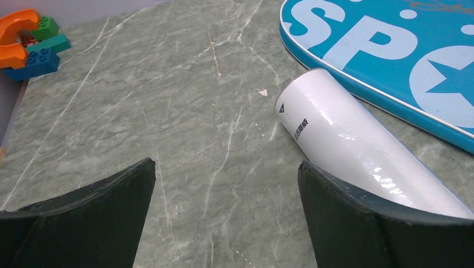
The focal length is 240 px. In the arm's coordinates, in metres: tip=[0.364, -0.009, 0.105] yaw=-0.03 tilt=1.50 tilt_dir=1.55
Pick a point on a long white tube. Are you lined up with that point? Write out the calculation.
Long white tube: at (346, 142)
Where the gripper would land if lowered straight down: (240, 210)
Offset right in the image ≈ 0.089 m
Offset up in the image ≈ 0.034 m
Image right, in the arm's axes = (cos(yaw), sin(yaw)) = (cos(-0.03), sin(-0.03)) = (1.000, -0.030)
Image up, in the arm's axes = (-sin(yaw), cos(yaw)) = (0.030, 1.000)
Move = offset right × image right + offset up × image up = 0.089 × (1.000, -0.030) + 0.034 × (0.030, 1.000) = (0.090, 0.031) m
Goal = tip + move = (0.364, -0.009) + (0.090, 0.031) = (0.454, 0.022) m
Distance to move = √(0.090² + 0.031²) = 0.095 m
Lined up (within 0.02 m)? 0.095 ≥ 0.02, so no
